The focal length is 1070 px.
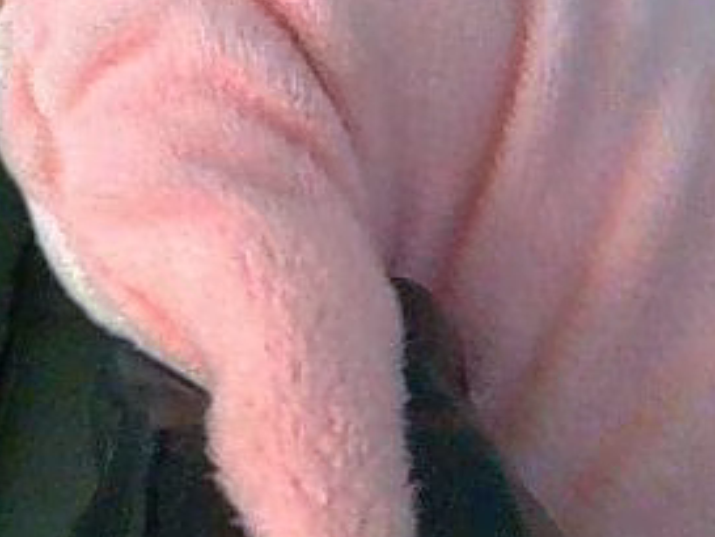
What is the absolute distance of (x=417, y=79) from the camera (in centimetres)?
10.4

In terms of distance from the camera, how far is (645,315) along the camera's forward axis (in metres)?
0.106

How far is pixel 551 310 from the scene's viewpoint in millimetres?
105

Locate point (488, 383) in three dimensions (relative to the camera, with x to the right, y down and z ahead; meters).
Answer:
(0.012, 0.011, 0.102)

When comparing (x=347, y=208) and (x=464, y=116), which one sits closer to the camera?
(x=347, y=208)

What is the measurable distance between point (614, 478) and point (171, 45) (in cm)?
5.5

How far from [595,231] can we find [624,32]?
2.3 centimetres

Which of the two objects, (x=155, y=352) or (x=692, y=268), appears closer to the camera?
(x=155, y=352)

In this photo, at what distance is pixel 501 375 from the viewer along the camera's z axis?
4.07 inches

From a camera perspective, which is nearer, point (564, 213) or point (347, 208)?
point (347, 208)

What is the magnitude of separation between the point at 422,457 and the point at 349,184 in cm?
2.8

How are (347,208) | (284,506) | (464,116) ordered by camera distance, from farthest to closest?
(464,116) → (347,208) → (284,506)

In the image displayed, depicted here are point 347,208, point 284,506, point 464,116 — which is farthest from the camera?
point 464,116

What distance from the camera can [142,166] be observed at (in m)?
0.079

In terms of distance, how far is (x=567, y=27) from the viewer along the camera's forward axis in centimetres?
11.2

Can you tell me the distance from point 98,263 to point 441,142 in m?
0.040

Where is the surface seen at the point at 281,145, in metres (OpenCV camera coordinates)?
(-0.006, -0.009, 0.082)

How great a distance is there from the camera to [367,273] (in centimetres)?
7.4

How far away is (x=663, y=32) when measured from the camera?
0.386ft

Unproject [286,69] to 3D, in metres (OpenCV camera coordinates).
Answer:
(-0.006, -0.016, 0.088)

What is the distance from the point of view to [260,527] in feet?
0.201
